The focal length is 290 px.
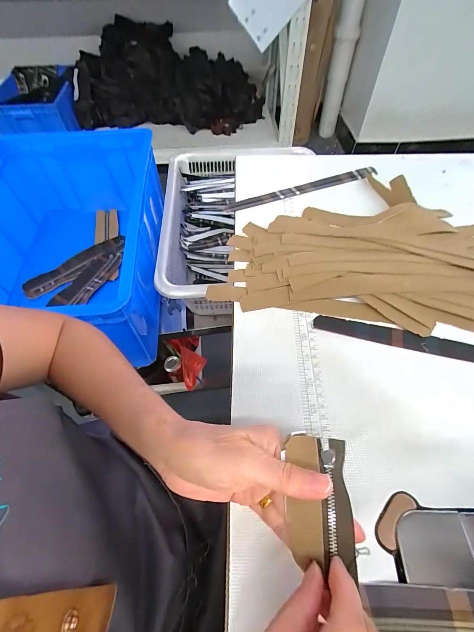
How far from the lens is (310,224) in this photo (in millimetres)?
392

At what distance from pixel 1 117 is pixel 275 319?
195.3 centimetres

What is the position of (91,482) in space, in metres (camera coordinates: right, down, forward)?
(-0.120, 0.137, 0.239)

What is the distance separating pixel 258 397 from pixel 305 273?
151 millimetres

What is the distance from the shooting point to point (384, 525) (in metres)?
0.223

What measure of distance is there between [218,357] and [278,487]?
2.280 ft

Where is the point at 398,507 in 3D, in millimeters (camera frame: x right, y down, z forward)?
(127, 151, 229)

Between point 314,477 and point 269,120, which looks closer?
point 314,477

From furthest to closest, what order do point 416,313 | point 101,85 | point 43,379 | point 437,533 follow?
point 101,85
point 416,313
point 43,379
point 437,533

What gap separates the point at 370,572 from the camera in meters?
0.207

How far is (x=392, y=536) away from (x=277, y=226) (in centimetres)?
34.1

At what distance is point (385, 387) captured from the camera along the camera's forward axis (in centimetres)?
27.5

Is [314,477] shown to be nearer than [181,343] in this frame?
Yes

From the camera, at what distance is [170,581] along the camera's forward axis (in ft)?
0.932

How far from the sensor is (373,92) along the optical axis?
1846mm

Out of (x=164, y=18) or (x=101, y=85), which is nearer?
(x=101, y=85)

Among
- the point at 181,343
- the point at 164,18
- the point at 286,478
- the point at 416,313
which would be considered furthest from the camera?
the point at 164,18

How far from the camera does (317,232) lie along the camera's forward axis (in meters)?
0.377

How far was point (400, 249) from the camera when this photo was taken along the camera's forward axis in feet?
1.161

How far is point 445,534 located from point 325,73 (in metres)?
2.453

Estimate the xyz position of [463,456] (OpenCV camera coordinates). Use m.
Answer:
(0.194, 0.120, 0.248)

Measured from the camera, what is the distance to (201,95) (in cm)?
151.4

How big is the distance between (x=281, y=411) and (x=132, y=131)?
695 millimetres
